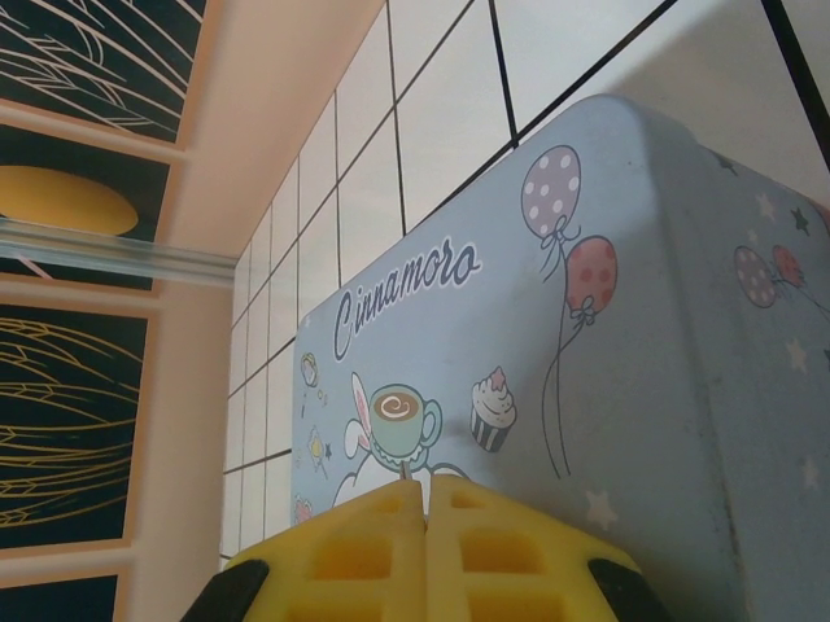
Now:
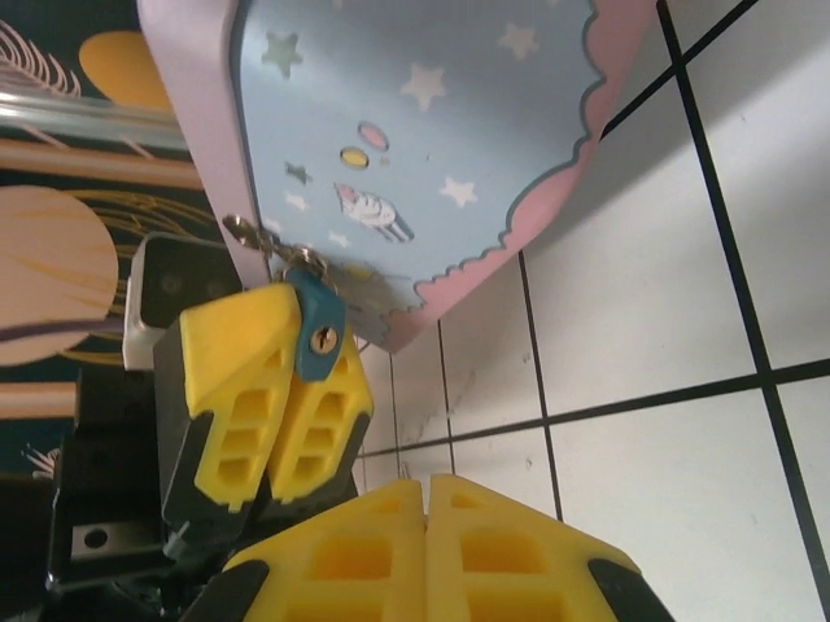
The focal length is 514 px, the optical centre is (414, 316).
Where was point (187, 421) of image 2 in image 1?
out of view
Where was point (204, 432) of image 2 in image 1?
out of view
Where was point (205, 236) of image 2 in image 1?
[104, 369]
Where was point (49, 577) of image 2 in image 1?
out of view
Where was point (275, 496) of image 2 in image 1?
out of view
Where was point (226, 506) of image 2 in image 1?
out of view
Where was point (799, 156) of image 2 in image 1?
out of view
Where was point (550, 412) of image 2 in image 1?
out of view
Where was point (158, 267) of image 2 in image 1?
out of view
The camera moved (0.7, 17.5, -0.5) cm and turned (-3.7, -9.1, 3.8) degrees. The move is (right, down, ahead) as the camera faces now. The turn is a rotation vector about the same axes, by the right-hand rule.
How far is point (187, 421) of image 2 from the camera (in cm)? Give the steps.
In image 1: out of view, so can't triangulate
Depth ≈ 13.1 cm
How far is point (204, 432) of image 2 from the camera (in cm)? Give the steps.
In image 1: out of view, so can't triangulate
Depth ≈ 13.3 cm
